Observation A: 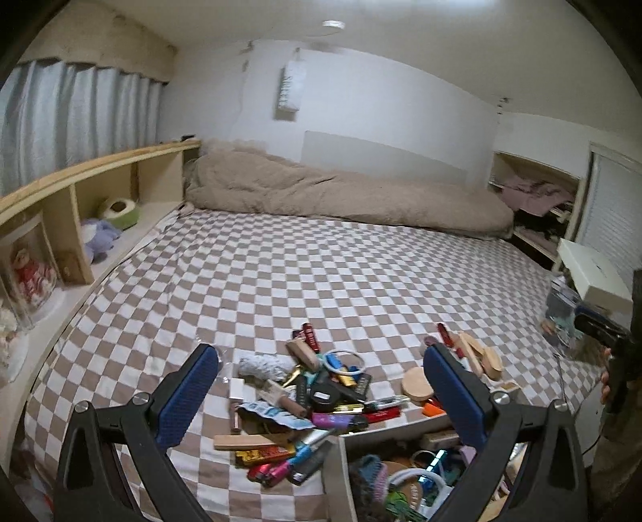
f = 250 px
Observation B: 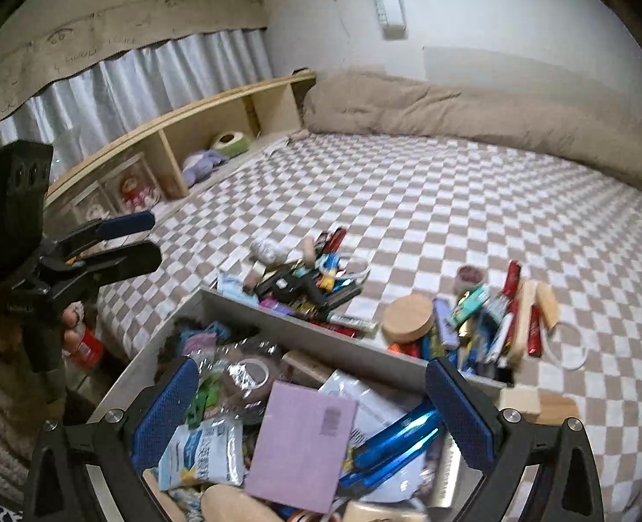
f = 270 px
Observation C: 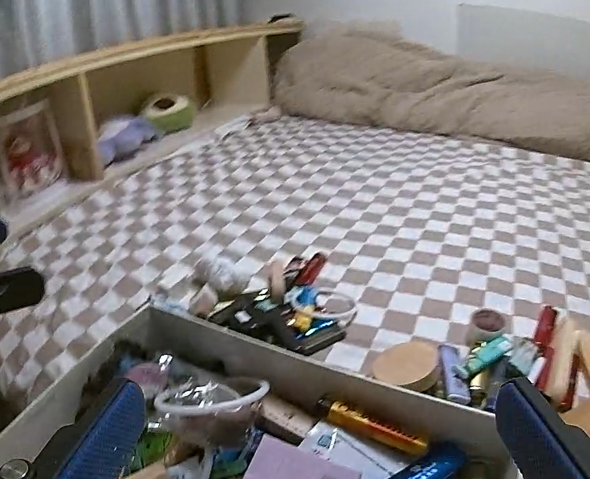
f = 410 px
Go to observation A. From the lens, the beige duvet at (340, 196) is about 115.4 cm away.
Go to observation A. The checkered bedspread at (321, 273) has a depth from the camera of 72.6 cm.
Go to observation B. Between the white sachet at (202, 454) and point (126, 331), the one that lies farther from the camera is point (126, 331).
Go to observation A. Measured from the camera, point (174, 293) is 50.7 cm away.
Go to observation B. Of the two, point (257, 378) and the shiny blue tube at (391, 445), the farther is point (257, 378).
